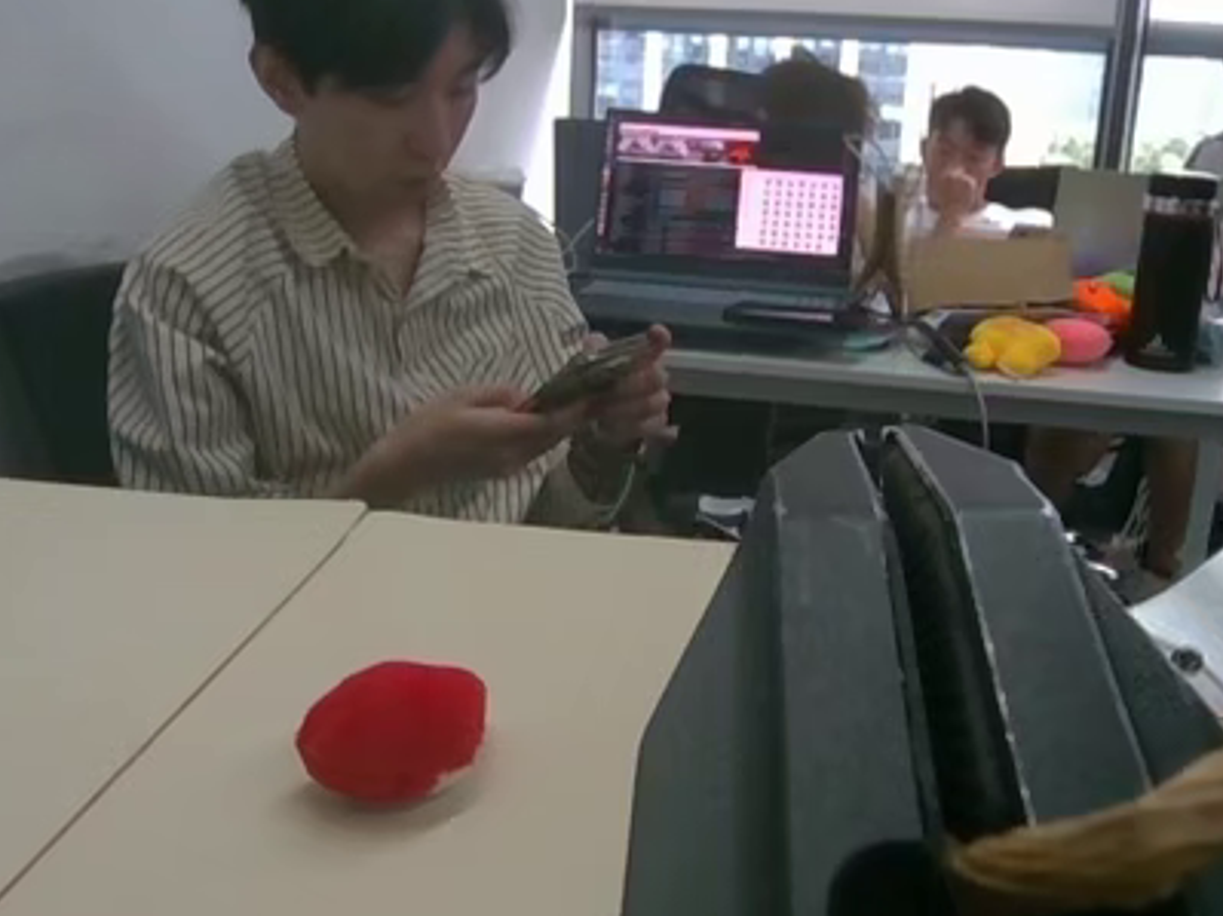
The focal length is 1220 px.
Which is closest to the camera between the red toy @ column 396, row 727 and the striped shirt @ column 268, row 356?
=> The red toy.
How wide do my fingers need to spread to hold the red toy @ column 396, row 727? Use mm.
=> 70 mm.
